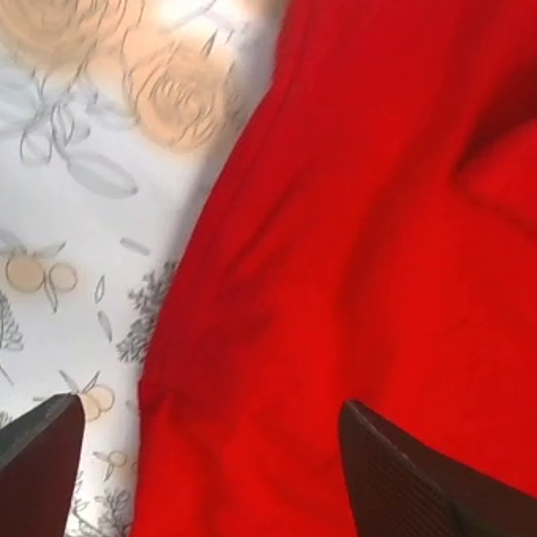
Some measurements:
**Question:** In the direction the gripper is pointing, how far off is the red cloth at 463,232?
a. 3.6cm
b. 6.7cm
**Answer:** b

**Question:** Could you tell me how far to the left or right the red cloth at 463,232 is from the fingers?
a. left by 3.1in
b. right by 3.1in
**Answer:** b

